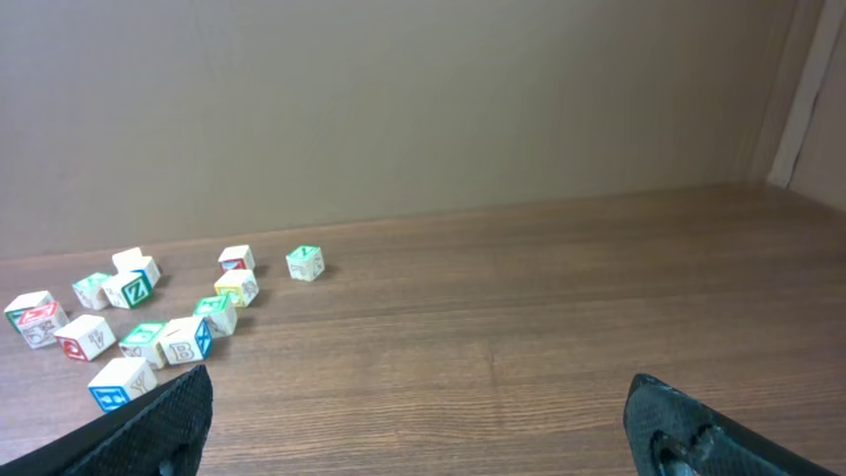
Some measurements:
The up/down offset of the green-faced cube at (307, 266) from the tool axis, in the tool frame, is 16.2 cm down.
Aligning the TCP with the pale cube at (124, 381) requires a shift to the left.
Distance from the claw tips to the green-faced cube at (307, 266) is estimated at 41.3 cm.
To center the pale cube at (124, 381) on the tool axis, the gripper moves 22.9 cm left and 16.7 cm down.
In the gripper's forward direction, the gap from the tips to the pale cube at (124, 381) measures 17.9 cm.
